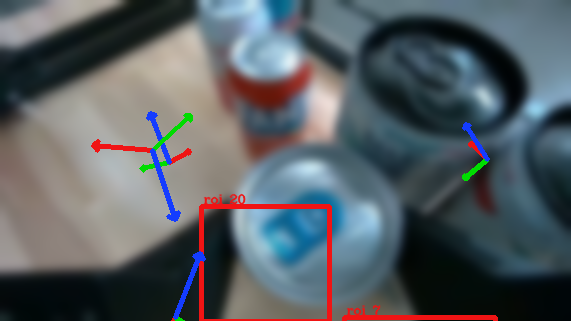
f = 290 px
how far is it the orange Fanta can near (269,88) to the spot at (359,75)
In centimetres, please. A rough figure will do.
roughly 12 cm

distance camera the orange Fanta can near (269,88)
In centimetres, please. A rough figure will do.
roughly 20 cm

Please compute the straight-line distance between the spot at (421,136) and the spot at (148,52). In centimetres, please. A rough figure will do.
roughly 41 cm

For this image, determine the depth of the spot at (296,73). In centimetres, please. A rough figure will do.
roughly 21 cm

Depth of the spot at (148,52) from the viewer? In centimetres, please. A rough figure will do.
roughly 39 cm

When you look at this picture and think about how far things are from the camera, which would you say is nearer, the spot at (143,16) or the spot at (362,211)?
the spot at (362,211)

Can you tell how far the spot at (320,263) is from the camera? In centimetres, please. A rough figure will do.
roughly 9 cm

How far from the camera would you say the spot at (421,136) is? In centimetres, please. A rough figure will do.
roughly 8 cm

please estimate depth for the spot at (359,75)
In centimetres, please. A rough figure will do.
roughly 9 cm

